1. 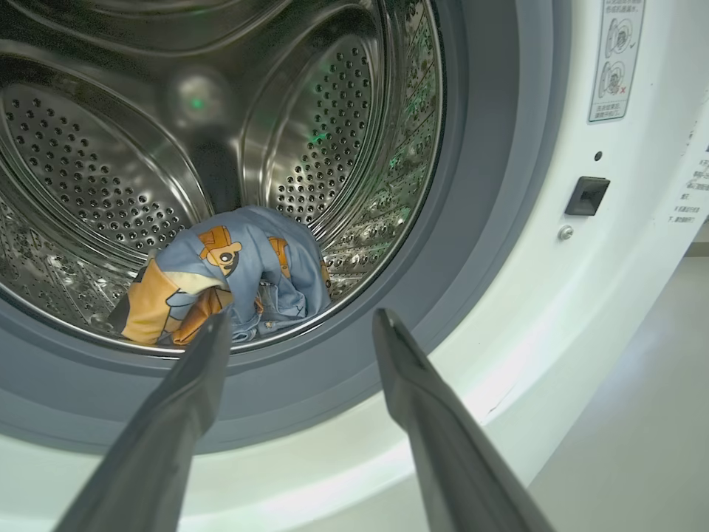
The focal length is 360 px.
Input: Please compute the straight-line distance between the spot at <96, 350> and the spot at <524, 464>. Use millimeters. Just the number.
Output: 353
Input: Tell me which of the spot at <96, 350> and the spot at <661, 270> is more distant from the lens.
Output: spot at <661, 270>
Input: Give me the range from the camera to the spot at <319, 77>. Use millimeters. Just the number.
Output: 404
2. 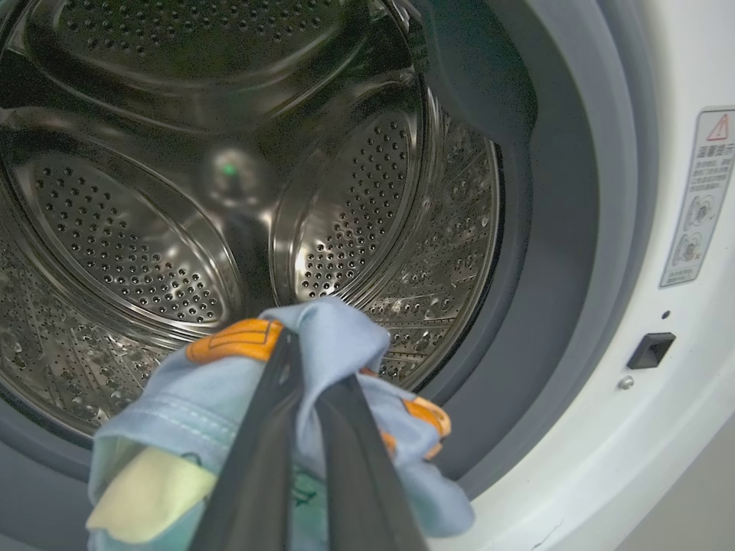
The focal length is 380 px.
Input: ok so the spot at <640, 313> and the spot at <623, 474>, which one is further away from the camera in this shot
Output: spot at <623, 474>
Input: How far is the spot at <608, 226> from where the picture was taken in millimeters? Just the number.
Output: 154
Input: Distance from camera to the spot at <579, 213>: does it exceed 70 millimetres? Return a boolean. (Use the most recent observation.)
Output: True
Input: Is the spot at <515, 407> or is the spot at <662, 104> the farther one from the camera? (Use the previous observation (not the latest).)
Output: spot at <515, 407>
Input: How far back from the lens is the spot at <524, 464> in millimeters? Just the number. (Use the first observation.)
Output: 330
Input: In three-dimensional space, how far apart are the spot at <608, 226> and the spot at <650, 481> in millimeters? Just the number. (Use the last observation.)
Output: 172
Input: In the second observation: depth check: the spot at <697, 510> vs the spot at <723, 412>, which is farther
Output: spot at <697, 510>
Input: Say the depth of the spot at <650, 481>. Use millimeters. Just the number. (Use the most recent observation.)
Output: 229
